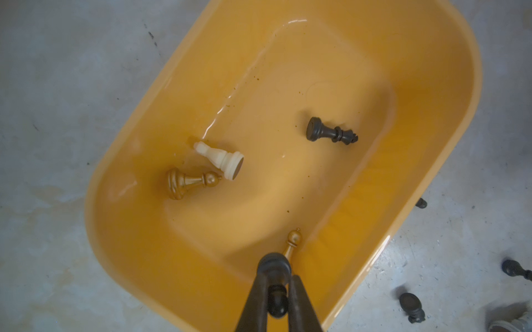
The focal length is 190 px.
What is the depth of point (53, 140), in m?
0.163
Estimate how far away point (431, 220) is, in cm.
18.4
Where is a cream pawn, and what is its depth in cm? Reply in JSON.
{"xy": [219, 158], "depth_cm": 15.1}
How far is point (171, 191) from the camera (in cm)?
15.1
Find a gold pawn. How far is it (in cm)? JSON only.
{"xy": [192, 182], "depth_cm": 15.6}
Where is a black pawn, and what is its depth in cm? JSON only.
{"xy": [273, 267], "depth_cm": 10.5}
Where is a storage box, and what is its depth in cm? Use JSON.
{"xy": [130, 230], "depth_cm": 12.7}
